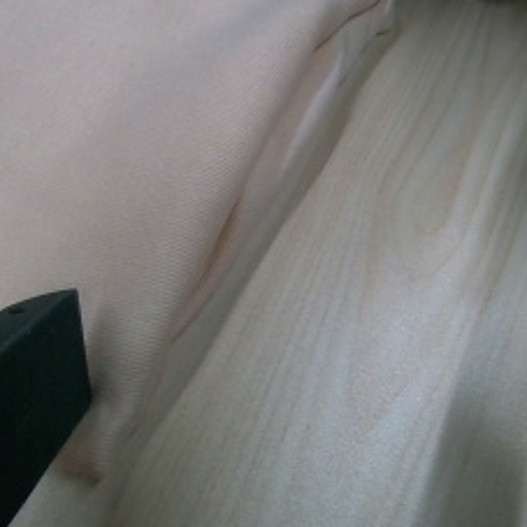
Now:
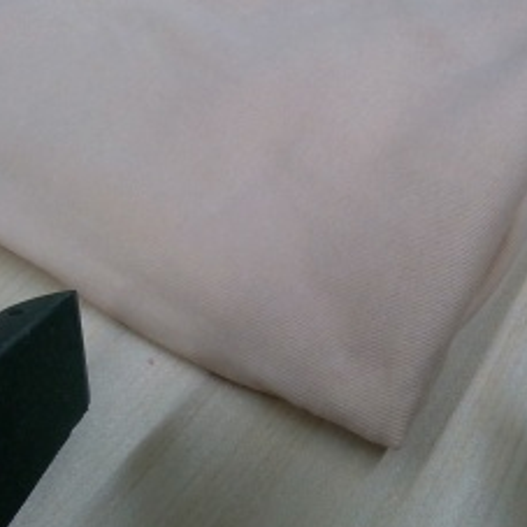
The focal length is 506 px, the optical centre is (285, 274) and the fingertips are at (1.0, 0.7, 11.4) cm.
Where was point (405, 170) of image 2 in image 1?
[116, 159]
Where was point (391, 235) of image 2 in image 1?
[96, 242]
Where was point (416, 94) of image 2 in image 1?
[138, 60]
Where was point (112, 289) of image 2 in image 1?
out of view
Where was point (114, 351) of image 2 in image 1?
out of view
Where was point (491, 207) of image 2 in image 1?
[202, 202]
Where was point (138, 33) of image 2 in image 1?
out of view
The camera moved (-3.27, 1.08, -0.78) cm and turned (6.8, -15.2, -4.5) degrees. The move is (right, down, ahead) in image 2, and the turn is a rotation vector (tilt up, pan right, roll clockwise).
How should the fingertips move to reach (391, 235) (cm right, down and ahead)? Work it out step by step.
In image 1: (96, 242)
Lens distortion: small
With the camera's turn undone = (96, 242) rotated by (-6.8, 15.2, 4.5) degrees = (239, 294)
Parallax in x = 239 - 391 = -152 px
Pixels from centre = 239 - 285 = -46 px
Depth = (focal length * move right - pixels from centre * move ahead) / parallax = (506 * (-3.27) - (-46) * (-0.78)) / (-152) = (-1654.62 - 35.88) / (-152) = -1690.5 / (-152) = 11.1 cm
Right of the camera = (x - centre x) * depth / focal length = (391 - 285) * 11.1 / 506 = 2.3 cm
Down from the camera = (y - centre y) * depth / focal length = (235 - 274) * 11.1 / 506 = -0.9 cm
Offset = (right, down, depth) - fingertips = (2.3, -0.9, 11.1) - (1.0, 0.7, 11.4) = (1.3, -1.6, -0.3) cm
If I closed now, would that point be between the fingertips? maybe
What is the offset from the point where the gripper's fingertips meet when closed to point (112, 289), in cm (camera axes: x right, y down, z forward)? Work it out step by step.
In image 1: out of view, so can't triangulate
Depth by eye ~ 12.7 cm
Right of the camera = (x - centre x) * depth / focal length = (112 - 285) * 12.7 / 506 = -4.3 cm
Down from the camera = (y - centre y) * depth / focal length = (289 - 274) * 12.7 / 506 = 0.4 cm
Offset = (right, down, depth) - fingertips = (-4.3, 0.4, 12.7) - (1.0, 0.7, 11.4) = (-5.3, -0.3, 1.3) cm
If I closed now, would that point be between the fingertips? no
